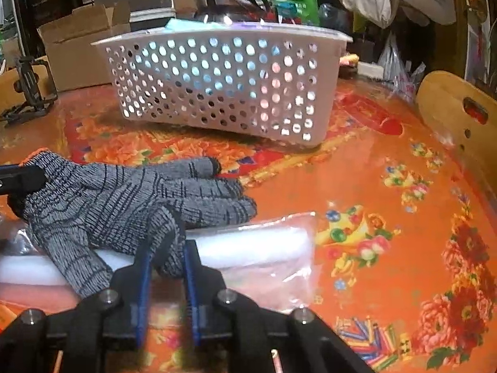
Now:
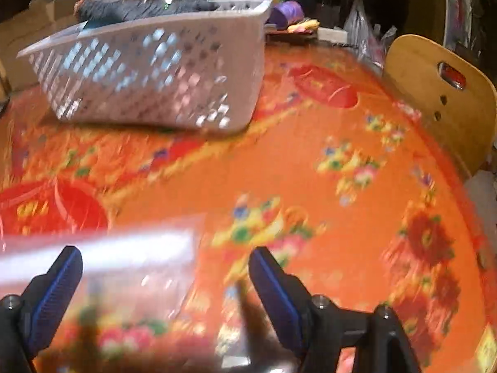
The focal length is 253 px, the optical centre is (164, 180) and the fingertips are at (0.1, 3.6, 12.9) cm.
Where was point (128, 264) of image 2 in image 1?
[250, 258]
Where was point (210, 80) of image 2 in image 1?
[301, 95]
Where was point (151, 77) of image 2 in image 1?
[246, 84]
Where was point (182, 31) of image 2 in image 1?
[284, 43]
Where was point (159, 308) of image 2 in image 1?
[282, 301]
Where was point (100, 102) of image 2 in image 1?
[181, 105]
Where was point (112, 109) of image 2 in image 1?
[193, 113]
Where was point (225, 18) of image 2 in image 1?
[324, 38]
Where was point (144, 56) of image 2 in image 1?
[243, 63]
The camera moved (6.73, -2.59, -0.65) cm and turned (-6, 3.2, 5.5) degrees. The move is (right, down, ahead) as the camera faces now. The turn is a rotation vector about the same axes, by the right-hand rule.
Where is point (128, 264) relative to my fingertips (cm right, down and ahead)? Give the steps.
Same point in image 1: (250, 258)
Lens distortion: small
Without the rotation = (250, 258) rotated by (6, -3.2, -5.5) degrees = (238, 221)
Shift in x = 238 - 128 = 110 px
Pixels from centre = 238 - 164 = 74 px
Depth = (focal length · move right - pixels from centre · move ahead) / shift = (253 · 6.73 - 74 · (-0.65)) / 110 = (1702.69 - (-48.1)) / 110 = 1750.79 / 110 = 15.9 cm
Right of the camera ≈ -2.4 cm
Down from the camera ≈ 5.5 cm
From the fingertips = (right, down, depth) - fingertips = (-2.4, 5.5, 15.9) - (0.1, 3.6, 12.9) = (-2.5, 1.9, 3.0) cm
Is that point where the fingertips would close? no
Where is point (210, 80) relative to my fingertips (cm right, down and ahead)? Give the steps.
Same point in image 1: (301, 95)
Lens distortion: too large to triangulate
Depth ≈ 20.2 cm
Right of the camera ≈ 3.9 cm
Down from the camera ≈ -8.6 cm
From the fingertips = (right, down, depth) - fingertips = (3.9, -8.6, 20.2) - (0.1, 3.6, 12.9) = (3.8, -12.2, 7.3) cm
Is that point where the fingertips would close? no
